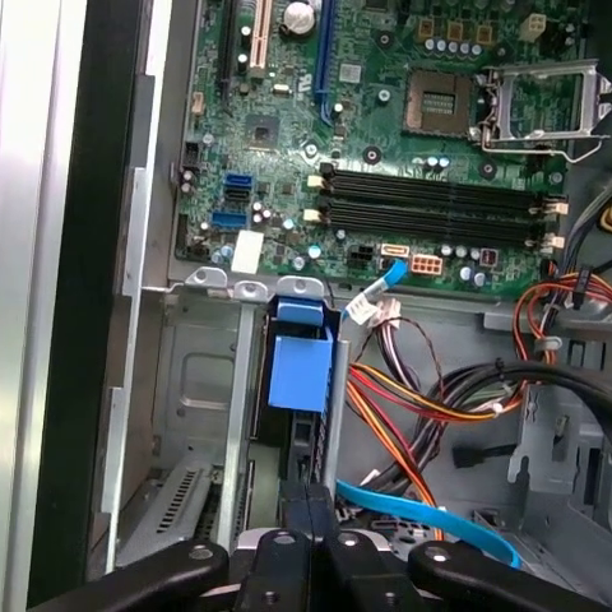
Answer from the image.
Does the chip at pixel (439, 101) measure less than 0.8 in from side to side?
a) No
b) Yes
a) No

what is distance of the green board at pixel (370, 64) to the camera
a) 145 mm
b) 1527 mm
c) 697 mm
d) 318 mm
d) 318 mm

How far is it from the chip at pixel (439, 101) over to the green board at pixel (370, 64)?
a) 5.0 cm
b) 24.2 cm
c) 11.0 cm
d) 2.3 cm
a) 5.0 cm

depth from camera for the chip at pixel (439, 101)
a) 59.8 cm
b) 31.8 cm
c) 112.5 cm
b) 31.8 cm

